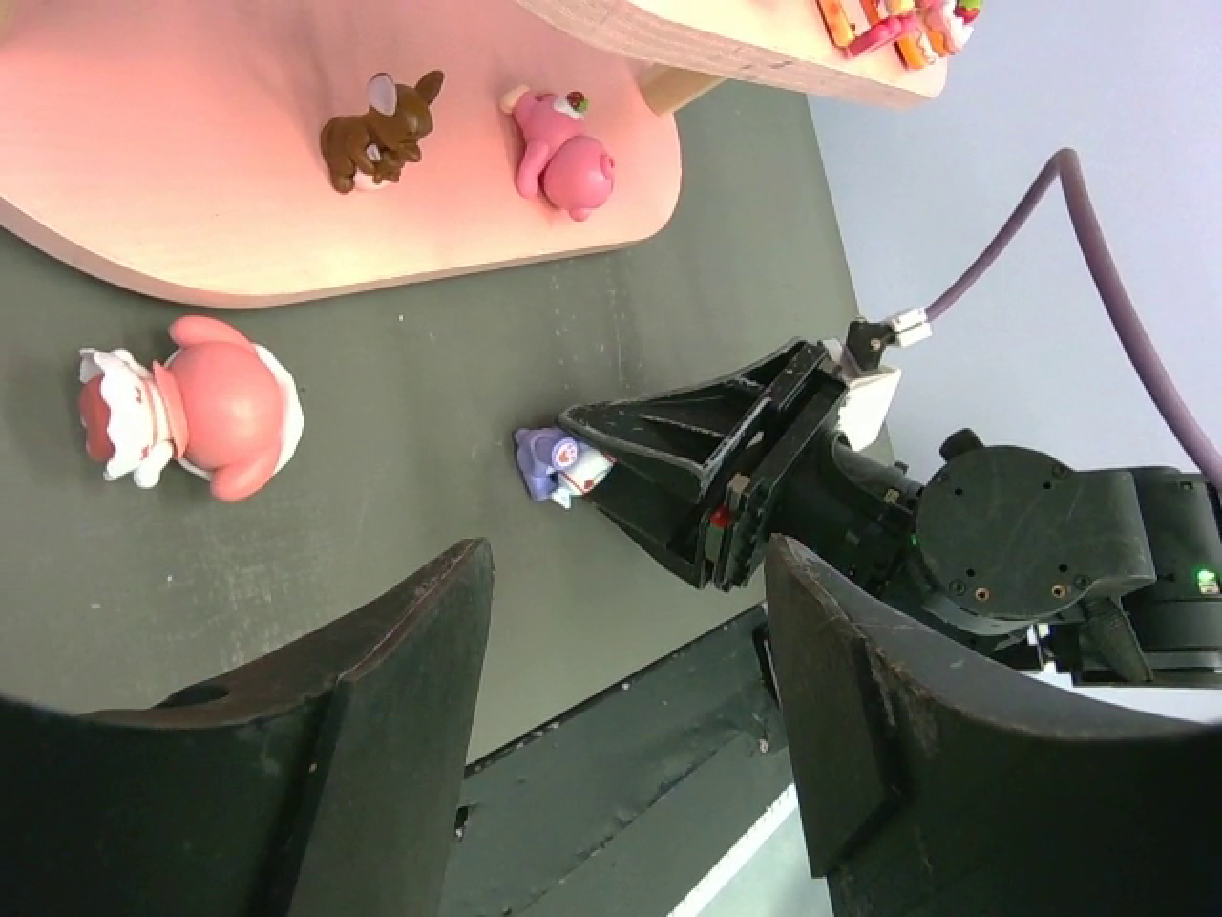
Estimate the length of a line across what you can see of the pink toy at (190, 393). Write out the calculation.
Actual size ~ 4.9 cm
Opposite edges: (190, 318), (190, 470)
Size in pixels = 470 - 318 = 152 px
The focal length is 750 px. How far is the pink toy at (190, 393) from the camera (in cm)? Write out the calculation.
Distance from the camera = focal length * actual size / size in pixels = 750 * 4.9 / 152 = 24.2 cm
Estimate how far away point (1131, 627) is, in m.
0.28
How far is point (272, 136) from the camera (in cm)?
26.1
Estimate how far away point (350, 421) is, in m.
0.30
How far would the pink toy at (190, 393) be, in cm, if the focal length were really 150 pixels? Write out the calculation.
Distance from the camera = focal length * actual size / size in pixels = 150 * 4.9 / 152 = 4.8 cm
